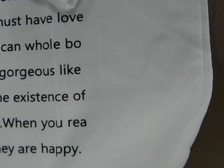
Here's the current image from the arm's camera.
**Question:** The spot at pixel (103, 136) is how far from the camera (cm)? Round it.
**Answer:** Approximately 23cm.

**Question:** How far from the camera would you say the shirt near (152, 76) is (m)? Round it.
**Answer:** Approximately 0.22m.

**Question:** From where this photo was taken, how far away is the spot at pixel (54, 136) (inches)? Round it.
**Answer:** Approximately 9in.

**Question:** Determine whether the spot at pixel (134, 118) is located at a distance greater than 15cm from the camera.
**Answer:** Yes.

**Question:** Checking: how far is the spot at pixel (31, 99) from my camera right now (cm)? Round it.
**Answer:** Approximately 24cm.

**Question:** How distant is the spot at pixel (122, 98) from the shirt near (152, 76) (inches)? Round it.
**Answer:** Approximately 1in.

